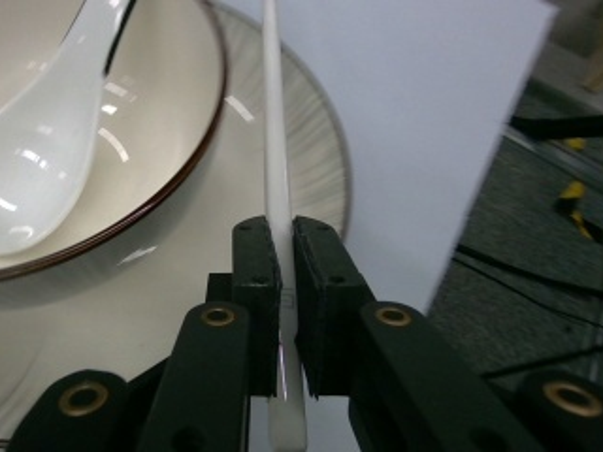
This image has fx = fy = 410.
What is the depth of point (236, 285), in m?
0.077
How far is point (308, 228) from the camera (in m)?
0.100
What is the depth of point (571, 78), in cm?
135.4
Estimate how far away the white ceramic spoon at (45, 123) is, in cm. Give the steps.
True size ≈ 3.2 cm
Opposite edges: (16, 99), (90, 160)
Size in pixels = √((90 - 16)² + (160 - 99)²) = 96 px
Depth = focal length · true size / size in pixels = 410 · 3.2 / 96 = 13.7 cm
